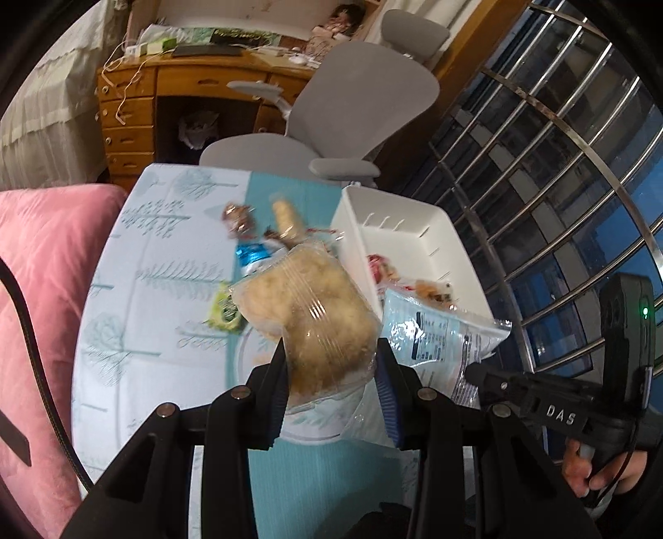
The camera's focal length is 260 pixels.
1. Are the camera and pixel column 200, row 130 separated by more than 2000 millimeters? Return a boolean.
false
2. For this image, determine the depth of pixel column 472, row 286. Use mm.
429 millimeters
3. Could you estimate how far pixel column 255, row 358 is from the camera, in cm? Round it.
31 centimeters
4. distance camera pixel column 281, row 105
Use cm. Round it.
84 centimeters
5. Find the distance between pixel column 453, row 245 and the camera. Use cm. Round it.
48 centimeters
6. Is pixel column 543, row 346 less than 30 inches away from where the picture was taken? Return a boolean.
true
